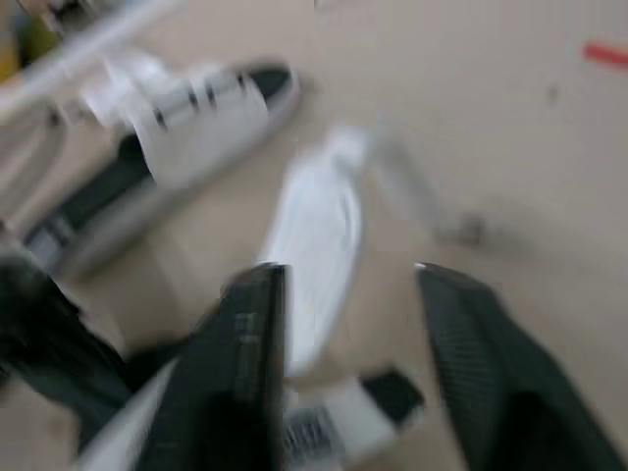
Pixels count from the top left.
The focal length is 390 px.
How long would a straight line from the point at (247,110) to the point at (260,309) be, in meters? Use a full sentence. Measured point to point, the point at (247,110) and the point at (260,309) are 0.269 m apart.
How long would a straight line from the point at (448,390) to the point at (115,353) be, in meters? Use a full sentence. Measured point to point, the point at (448,390) and the point at (115,353) are 0.179 m apart.
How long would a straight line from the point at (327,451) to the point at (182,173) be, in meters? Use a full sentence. Measured point to point, the point at (327,451) and the point at (182,173) are 0.239 m apart.
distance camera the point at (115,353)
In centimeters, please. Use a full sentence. The distance between the lens and the point at (115,353) is 19.7 cm.
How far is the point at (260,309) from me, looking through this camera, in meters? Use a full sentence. Relative to the camera, the point at (260,309) sits at a depth of 0.069 m.
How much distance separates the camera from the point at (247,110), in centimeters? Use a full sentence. The camera is separated from the point at (247,110) by 30.8 cm.
